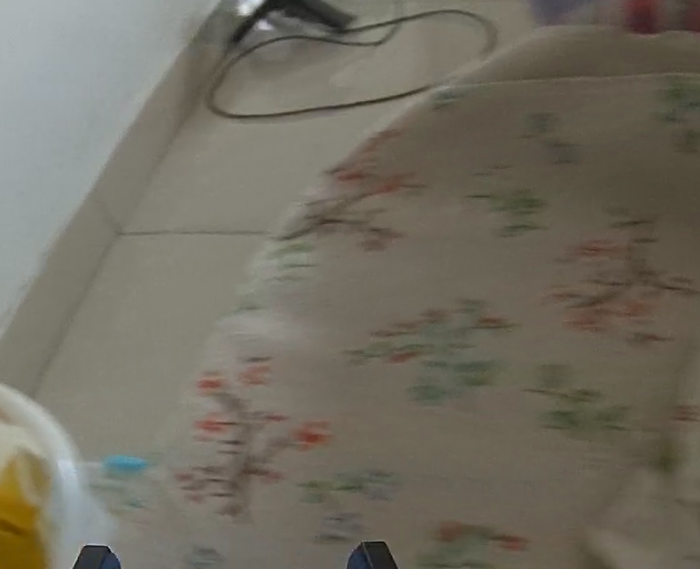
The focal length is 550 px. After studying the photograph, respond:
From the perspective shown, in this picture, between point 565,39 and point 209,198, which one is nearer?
point 565,39

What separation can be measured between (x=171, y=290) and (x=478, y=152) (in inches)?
21.59

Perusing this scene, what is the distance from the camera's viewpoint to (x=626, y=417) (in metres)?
0.17

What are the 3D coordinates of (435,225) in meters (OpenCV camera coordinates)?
(0.036, -0.025, 0.237)

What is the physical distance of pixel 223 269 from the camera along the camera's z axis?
2.337 feet

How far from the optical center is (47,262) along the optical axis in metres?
0.63

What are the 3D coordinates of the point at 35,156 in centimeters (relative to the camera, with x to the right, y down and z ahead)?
(-37.4, -17.3, 60.7)

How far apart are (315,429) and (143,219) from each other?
0.70 meters

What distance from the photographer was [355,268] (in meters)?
0.23

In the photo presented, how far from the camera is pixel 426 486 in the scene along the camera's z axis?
0.17 m

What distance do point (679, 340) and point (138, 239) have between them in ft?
2.44

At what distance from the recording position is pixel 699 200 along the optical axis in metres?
0.21

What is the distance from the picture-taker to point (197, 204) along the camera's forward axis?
2.645ft

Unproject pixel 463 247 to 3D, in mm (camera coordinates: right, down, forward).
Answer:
(47, -16, 227)

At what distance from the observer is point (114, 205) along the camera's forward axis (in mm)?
746

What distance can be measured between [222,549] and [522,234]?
16.7 cm

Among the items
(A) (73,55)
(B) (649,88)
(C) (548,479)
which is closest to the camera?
(C) (548,479)

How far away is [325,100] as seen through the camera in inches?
35.66

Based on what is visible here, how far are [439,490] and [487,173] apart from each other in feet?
0.47

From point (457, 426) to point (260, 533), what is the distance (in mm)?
75

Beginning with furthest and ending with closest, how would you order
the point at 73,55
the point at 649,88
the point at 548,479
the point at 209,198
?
the point at 209,198 > the point at 73,55 > the point at 649,88 > the point at 548,479

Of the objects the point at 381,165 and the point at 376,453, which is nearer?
the point at 376,453

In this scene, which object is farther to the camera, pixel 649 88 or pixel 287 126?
pixel 287 126
